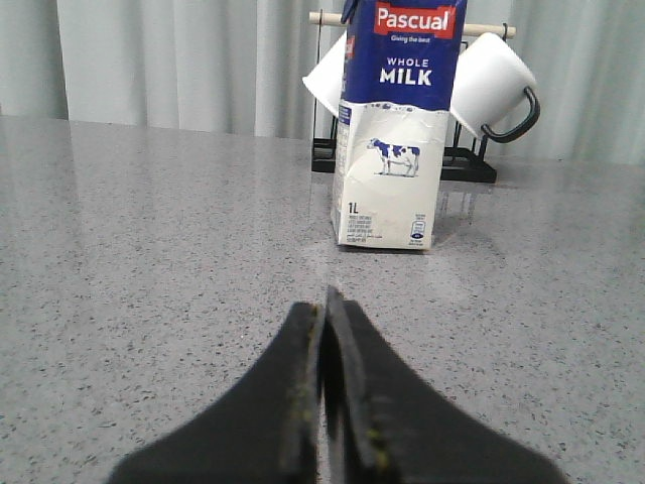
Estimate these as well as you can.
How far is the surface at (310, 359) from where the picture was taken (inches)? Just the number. 3.5
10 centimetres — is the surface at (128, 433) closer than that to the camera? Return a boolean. False
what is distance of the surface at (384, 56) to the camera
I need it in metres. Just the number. 0.337
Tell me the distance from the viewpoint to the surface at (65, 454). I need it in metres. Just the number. 0.193
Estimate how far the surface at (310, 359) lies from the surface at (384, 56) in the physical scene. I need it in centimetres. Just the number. 28.6
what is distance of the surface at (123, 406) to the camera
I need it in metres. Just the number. 0.218
